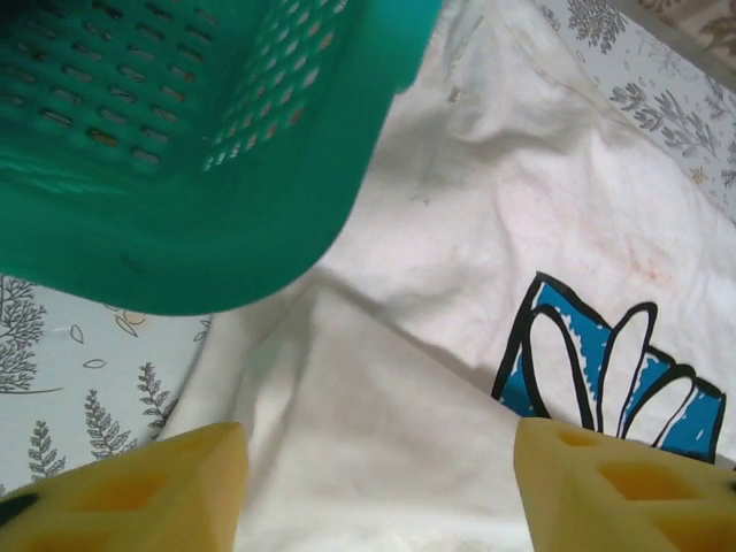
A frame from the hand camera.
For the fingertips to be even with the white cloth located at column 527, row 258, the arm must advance 15.4 cm.
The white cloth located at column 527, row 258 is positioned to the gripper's right.
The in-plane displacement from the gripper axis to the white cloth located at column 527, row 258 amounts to 8.2 cm to the right and 2.5 cm down.
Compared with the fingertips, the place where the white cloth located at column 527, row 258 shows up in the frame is higher.
